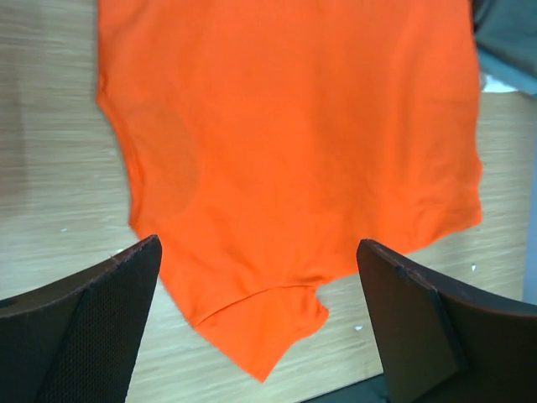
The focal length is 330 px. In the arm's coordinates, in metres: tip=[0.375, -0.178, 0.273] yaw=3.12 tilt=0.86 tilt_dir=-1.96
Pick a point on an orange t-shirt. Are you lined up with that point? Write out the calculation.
Orange t-shirt: pixel (294, 130)
Where the gripper would land, going straight down: (178, 201)
Offset right in the picture ≈ 0.151 m
Offset up in the picture ≈ 0.088 m
Picture right, in the arm's axes = (cos(yaw), sin(yaw)) = (cos(3.12), sin(3.12)) = (-1.000, 0.022)
Picture up, in the arm's axes = (-sin(yaw), cos(yaw)) = (-0.022, -1.000)
Move = offset right · picture right + offset up · picture up = 0.151 · (-1.000, 0.022) + 0.088 · (-0.022, -1.000) = (-0.153, -0.085) m
Target = tip + move = (0.375, -0.178) + (-0.153, -0.085) = (0.222, -0.263) m
Length of the move = √((-0.153)² + (-0.085)²) = 0.175 m
Lined up (within 0.02 m)? 0.175 ≥ 0.02, so no
